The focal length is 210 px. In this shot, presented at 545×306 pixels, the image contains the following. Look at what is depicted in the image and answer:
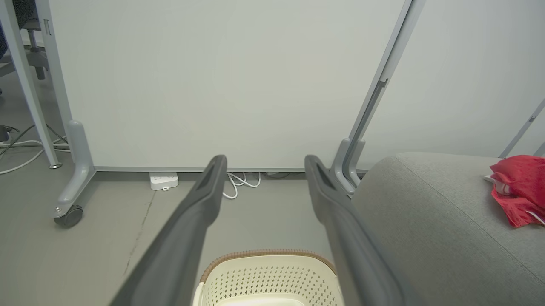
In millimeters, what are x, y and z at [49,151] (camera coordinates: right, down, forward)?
(-814, 14, 711)

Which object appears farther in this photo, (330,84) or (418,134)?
(418,134)

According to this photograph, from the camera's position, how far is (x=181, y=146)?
0.717 m

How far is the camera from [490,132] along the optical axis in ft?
3.607

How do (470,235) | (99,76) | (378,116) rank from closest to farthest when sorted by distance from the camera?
(470,235), (99,76), (378,116)

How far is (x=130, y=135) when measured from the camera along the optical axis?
2.145 feet

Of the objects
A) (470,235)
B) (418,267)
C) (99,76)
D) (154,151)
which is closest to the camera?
(470,235)

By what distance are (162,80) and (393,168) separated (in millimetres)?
701

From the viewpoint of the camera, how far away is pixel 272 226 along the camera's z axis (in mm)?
709

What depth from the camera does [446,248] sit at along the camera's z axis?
40.5 cm

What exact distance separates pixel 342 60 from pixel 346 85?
0.096 metres

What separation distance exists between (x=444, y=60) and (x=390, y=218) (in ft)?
2.242

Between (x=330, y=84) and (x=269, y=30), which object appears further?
(x=330, y=84)

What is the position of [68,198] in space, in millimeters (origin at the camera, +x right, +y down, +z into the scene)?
(-576, 145, 555)

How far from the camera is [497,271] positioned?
32.7 cm

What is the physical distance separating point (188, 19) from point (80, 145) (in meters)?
0.506

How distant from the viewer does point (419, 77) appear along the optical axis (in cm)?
80.1

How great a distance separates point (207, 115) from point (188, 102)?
69 millimetres

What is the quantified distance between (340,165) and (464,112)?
660 mm

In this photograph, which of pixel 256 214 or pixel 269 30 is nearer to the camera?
pixel 269 30

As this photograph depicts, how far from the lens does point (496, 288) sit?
1.049 feet

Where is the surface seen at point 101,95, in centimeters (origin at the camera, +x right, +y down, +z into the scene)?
(-48.8, -14.8, 57.4)

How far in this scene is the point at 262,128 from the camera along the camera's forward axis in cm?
75.8
